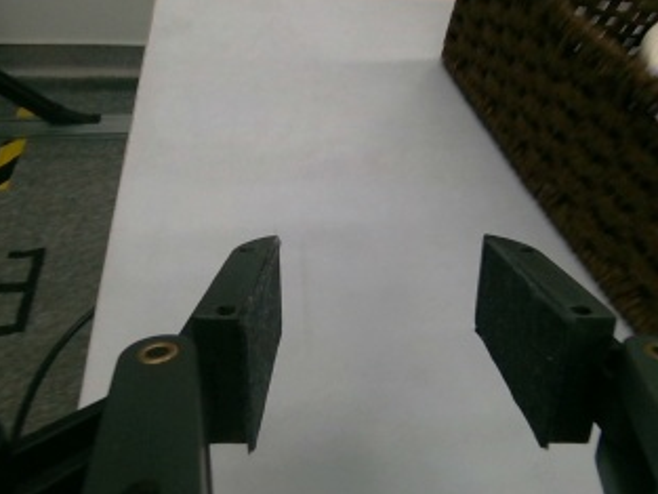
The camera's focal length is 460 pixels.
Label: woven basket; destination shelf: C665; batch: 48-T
Query: Depth of the spot at x=581, y=335 from the viewer? Give it in cm.
Result: 6.9 cm
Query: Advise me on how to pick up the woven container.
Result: Grip it gently by its rim and keep it level so nothing inside spills out.
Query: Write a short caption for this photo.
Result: Open gripper above a white tabletop
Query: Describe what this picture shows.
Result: An open pair of dark gripper jaws is held over a mostly bare white surface, with a brown woven basket at the right and grey flooring visible on the left.
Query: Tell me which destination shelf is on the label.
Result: Shelf C665
Query: Say which is more distant from the camera: the basket @ x=644, y=192 or the spot at x=1, y=215.
Result: the spot at x=1, y=215
